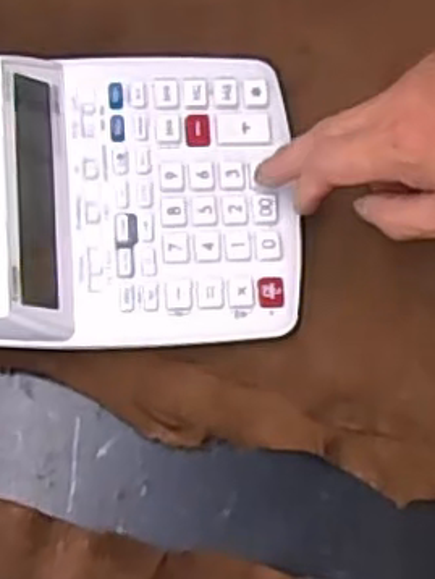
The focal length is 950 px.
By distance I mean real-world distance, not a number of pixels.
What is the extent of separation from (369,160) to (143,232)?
12.8cm

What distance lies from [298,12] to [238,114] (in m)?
0.083

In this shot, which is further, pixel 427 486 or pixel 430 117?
pixel 427 486

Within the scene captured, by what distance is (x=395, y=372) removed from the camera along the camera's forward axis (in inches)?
20.59

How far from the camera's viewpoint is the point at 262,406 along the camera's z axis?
20.07 inches

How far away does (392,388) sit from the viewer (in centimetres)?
52.0

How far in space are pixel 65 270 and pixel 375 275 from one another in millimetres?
169

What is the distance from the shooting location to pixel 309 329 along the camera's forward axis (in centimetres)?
51.9

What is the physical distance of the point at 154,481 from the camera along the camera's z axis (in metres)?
0.502

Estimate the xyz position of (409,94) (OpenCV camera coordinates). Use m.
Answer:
(0.085, -0.086, 0.444)

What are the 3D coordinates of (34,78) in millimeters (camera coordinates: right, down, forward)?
(-99, -113, 515)

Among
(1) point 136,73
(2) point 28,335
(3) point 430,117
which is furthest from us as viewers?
(1) point 136,73

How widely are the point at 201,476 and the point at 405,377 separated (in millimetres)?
122

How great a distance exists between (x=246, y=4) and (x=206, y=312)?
7.54 inches

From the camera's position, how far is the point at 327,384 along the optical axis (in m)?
0.514

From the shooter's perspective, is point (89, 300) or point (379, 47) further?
point (379, 47)

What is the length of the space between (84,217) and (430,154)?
0.181 m

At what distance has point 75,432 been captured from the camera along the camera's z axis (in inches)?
19.86

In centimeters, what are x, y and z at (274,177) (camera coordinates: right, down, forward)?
(2.9, -5.8, 50.8)

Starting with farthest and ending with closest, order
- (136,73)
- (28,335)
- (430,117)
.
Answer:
(136,73) > (28,335) > (430,117)

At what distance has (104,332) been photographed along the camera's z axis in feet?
1.616

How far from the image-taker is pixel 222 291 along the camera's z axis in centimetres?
50.5

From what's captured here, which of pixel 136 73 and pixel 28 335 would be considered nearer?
pixel 28 335
